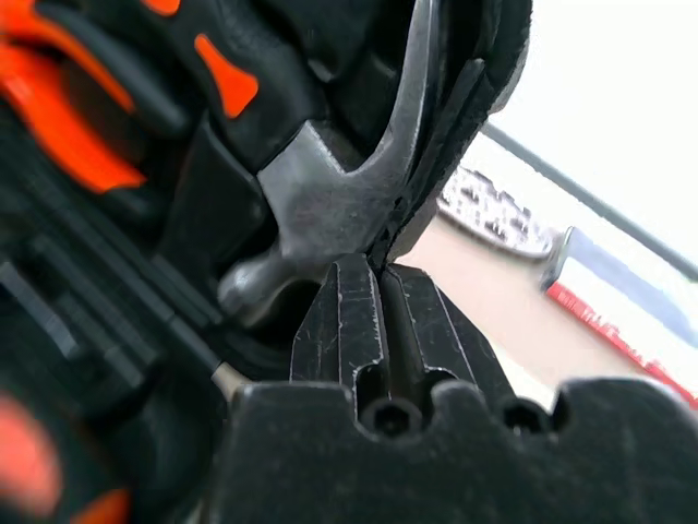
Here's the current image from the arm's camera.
**Estimate depth: the spot at (385, 197). Measure in centimeters. Number only.**
11

**Estimate depth: the spot at (127, 76). Measure in centimeters. Number only.**
14

**Estimate depth: the spot at (362, 439). Measure in centimeters. Number only.**
5

**Estimate depth: the spot at (554, 253). Measure in centimeters. Number only.**
42

**Estimate depth: the spot at (192, 260). Measure in centimeters. Number only.**
15

**Estimate depth: the spot at (336, 328). Measure in centimeters. Number only.**
7

**20 cm — is the spot at (469, 228) closer than that to the camera? True or false?**
false

**Distance between the spot at (469, 228) and the spot at (127, 76) please
Measure in centimeters. Number only.**
31

